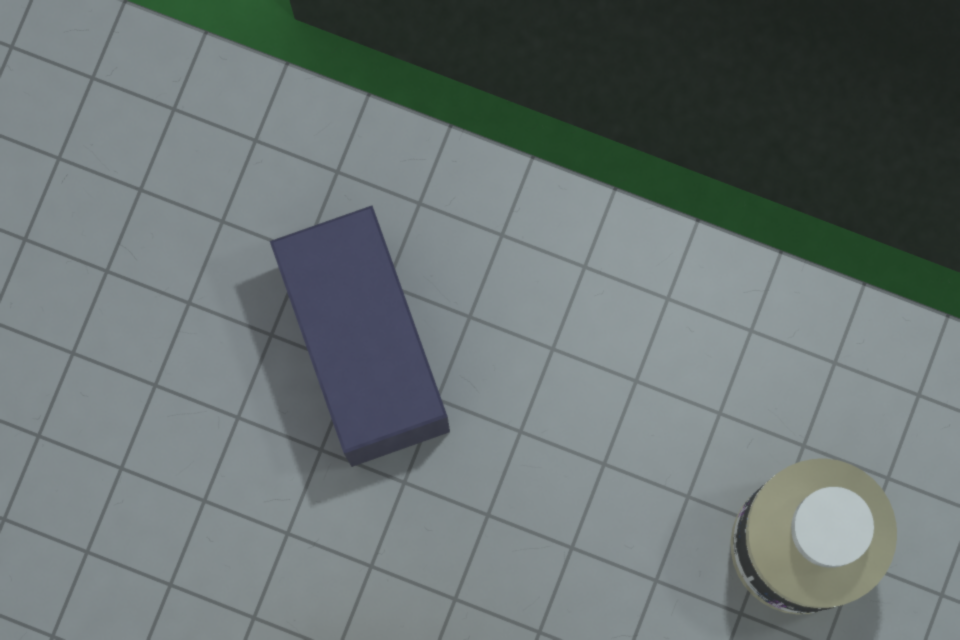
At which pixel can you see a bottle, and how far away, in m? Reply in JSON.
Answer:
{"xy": [814, 537], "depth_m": 1.046}

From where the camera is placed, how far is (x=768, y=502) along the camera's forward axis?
1078 millimetres

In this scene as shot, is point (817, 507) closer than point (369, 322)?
Yes

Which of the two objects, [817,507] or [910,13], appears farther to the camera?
[910,13]

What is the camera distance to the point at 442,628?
3.810 ft

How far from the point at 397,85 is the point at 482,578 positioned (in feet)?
3.411

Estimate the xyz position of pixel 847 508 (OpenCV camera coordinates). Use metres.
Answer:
(0.140, 0.072, 1.047)

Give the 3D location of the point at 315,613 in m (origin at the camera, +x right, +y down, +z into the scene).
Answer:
(-0.069, 0.124, 1.162)

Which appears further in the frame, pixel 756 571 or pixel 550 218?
pixel 550 218

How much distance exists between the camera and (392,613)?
3.813 ft

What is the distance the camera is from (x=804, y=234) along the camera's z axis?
2141 millimetres

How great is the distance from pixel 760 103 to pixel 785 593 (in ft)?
2.721

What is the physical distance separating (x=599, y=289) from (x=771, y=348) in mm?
78

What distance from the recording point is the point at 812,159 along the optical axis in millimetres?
1963

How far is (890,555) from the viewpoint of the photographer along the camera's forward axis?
1079 mm

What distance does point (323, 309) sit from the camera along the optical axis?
1115 mm

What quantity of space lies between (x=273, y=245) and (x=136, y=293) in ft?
0.298

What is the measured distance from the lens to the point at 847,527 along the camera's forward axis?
104.6 centimetres
